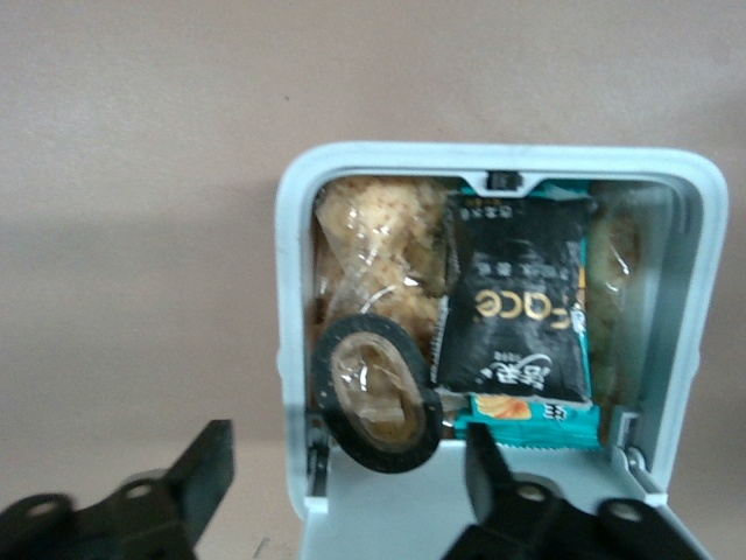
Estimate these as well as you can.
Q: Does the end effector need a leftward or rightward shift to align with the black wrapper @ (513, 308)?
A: right
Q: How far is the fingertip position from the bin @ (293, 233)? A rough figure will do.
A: 3 in
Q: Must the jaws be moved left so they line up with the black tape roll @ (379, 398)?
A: no
